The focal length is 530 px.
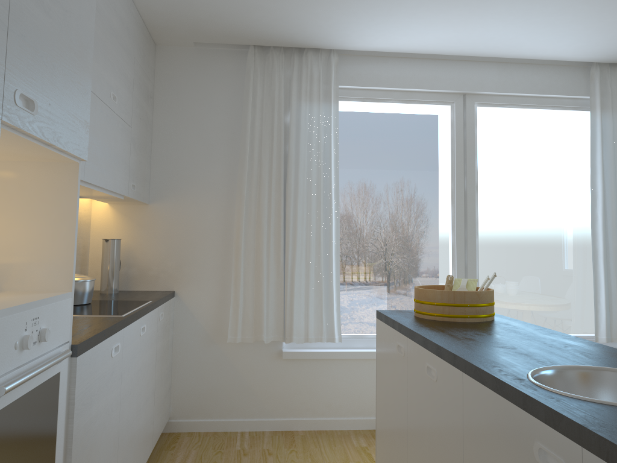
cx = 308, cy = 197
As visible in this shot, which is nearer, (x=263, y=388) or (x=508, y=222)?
(x=263, y=388)

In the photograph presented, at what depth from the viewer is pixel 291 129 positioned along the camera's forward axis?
12.5 ft

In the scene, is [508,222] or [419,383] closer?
[419,383]

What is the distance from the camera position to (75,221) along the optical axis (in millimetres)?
1744

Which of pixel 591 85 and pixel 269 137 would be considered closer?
pixel 269 137

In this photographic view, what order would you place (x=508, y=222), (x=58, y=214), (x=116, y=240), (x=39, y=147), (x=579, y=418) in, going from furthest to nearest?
1. (x=508, y=222)
2. (x=116, y=240)
3. (x=58, y=214)
4. (x=39, y=147)
5. (x=579, y=418)

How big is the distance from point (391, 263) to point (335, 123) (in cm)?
112

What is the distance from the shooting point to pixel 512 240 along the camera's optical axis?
13.3 feet

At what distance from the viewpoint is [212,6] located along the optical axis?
3.21 meters

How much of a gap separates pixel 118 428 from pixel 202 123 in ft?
7.15

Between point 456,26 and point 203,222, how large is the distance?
7.06ft

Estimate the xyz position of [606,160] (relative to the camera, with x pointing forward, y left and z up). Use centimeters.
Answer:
(405, -226, 29)

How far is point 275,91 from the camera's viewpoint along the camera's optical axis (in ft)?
12.6

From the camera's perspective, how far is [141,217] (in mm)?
3738

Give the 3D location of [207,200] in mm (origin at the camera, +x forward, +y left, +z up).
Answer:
(3790, 717, -19)

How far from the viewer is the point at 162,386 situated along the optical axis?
132 inches

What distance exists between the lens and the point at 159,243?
3.73 meters

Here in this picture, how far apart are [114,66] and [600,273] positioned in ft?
11.8

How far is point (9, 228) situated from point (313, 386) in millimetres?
2567

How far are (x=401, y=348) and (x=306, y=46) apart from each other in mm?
2323

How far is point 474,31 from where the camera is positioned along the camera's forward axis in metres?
3.51

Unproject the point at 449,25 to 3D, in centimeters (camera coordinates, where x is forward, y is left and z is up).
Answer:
(342, -90, 111)

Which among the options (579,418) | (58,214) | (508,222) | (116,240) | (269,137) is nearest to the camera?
(579,418)
